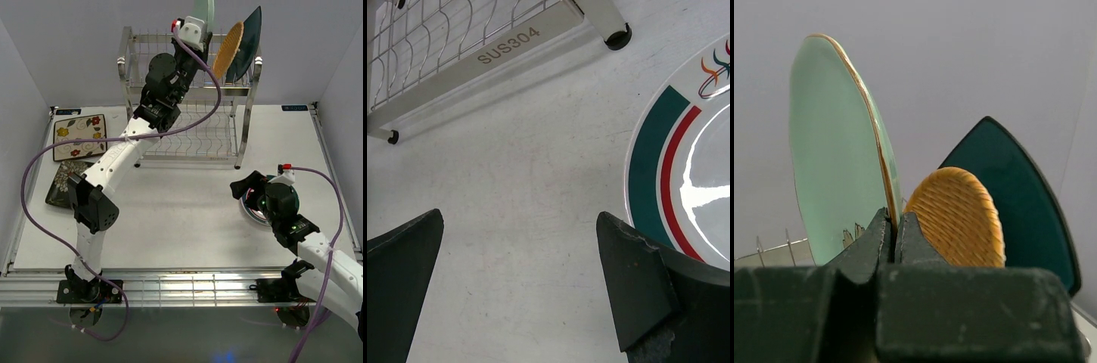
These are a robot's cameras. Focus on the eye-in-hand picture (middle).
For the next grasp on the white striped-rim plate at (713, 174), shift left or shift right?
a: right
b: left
a: right
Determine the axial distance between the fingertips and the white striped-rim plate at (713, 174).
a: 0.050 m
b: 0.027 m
a: 0.050 m
